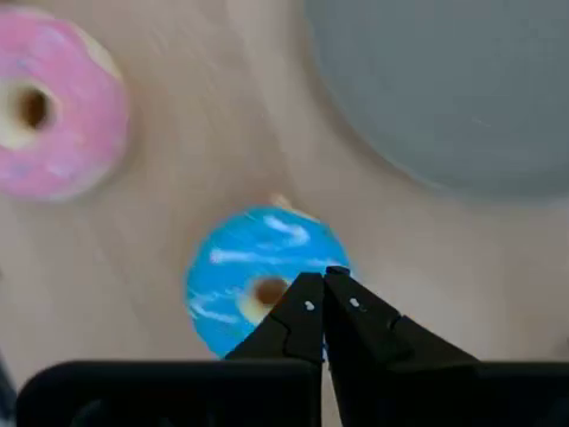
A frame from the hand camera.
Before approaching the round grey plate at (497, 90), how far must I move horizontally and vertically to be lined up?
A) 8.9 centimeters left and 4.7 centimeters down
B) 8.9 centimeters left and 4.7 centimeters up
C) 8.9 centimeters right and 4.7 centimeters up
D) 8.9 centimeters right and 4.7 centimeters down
C) 8.9 centimeters right and 4.7 centimeters up
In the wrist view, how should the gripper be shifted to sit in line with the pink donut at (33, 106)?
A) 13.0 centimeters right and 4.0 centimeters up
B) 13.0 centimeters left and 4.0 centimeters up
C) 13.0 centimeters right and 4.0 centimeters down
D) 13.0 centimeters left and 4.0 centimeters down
B) 13.0 centimeters left and 4.0 centimeters up
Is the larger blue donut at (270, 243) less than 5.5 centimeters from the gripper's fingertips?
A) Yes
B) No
B) No
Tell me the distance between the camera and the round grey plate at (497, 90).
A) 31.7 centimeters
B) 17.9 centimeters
B) 17.9 centimeters
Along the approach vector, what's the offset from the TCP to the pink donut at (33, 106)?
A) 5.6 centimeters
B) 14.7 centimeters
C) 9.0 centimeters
C) 9.0 centimeters
